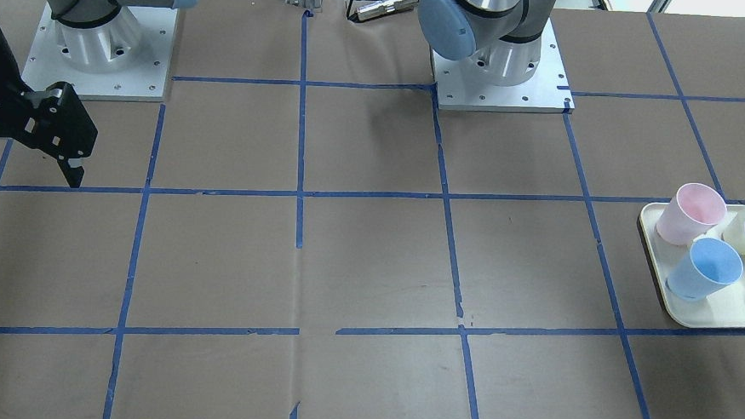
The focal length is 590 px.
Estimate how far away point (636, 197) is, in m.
0.997
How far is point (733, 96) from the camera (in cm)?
114.3
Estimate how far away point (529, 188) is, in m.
0.996
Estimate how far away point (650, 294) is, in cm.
90.7
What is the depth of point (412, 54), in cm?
114.8
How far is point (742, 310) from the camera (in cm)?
90.1
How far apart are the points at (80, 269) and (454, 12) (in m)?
0.672
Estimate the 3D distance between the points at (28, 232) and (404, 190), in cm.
59.4
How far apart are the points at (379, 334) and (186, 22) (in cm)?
73.0
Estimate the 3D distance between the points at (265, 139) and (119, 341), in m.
0.414
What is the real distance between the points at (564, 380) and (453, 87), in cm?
55.3
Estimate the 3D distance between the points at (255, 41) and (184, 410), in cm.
70.6
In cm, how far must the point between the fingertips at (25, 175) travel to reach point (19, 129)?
8.4
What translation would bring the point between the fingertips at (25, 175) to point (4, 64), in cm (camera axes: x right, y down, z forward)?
4.2, -6.9, -10.8
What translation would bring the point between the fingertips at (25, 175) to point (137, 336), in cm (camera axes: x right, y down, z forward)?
-0.3, 19.3, 29.8
